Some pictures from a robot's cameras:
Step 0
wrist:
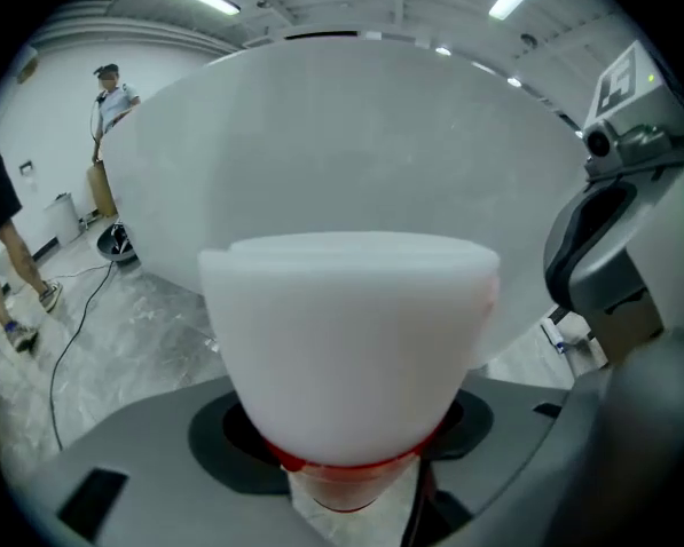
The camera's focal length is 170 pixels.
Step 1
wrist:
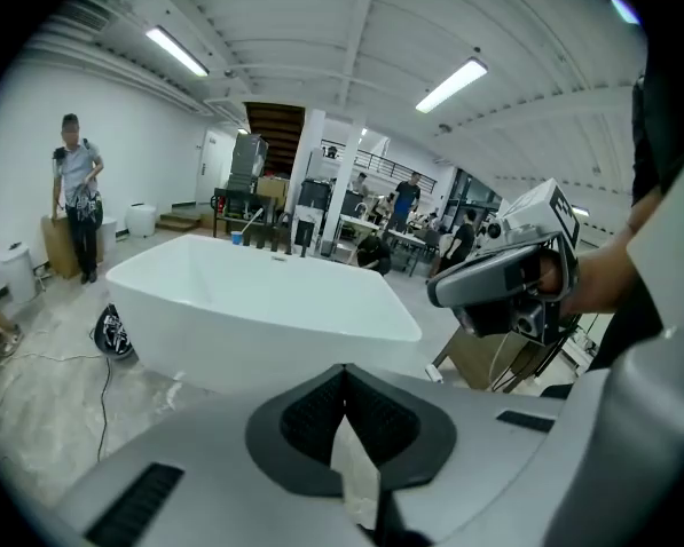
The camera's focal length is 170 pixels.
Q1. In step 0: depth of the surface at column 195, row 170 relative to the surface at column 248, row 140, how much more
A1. around 3.7 centimeters

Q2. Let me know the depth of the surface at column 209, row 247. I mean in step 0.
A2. around 34.5 centimeters

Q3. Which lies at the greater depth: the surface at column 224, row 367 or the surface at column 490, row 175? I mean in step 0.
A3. the surface at column 224, row 367

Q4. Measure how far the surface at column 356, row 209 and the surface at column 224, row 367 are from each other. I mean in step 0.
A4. around 45.6 centimeters

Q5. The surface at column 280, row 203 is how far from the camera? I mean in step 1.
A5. around 306.1 centimeters

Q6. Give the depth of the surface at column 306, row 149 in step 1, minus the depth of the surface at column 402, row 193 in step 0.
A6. 295.4 centimeters

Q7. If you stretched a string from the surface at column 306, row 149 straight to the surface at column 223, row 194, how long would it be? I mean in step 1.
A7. around 191.6 centimeters

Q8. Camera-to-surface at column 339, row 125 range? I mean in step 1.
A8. around 584.9 centimeters

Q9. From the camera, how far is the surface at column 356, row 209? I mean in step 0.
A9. around 23.5 centimeters

